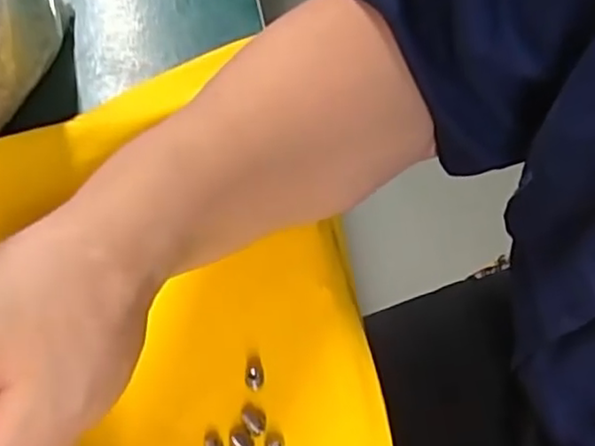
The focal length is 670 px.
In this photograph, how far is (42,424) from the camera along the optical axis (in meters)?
0.162

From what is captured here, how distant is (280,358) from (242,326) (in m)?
0.021

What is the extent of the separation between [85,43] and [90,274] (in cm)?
22.3

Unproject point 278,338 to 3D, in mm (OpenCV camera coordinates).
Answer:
(-8, 49, 284)

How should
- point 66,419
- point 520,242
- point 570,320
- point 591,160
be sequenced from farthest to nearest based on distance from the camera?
point 520,242
point 570,320
point 591,160
point 66,419

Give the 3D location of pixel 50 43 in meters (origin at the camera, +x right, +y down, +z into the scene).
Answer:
(-0.121, -0.088, 0.329)

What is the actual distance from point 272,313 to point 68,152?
0.386 ft

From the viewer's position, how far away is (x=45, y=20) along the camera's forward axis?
0.320 m

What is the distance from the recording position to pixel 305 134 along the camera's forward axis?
259 millimetres

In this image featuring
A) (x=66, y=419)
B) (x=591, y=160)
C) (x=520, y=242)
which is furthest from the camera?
(x=520, y=242)

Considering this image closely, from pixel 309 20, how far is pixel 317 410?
16.5 centimetres

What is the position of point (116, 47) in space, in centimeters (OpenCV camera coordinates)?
(-9.8, -9.5, 36.3)

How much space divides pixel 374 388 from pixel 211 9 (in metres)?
0.228

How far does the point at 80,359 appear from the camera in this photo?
172 millimetres

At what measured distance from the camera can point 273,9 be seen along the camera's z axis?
5.067 ft

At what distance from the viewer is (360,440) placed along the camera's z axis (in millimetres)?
268

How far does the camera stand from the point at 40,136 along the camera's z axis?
0.302 meters

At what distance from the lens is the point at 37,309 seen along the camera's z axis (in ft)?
0.564

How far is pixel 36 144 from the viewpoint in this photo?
0.978ft

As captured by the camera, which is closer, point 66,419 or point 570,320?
point 66,419

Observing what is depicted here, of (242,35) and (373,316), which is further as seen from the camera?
(373,316)

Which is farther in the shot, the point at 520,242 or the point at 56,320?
the point at 520,242

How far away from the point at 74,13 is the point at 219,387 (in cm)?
23.1
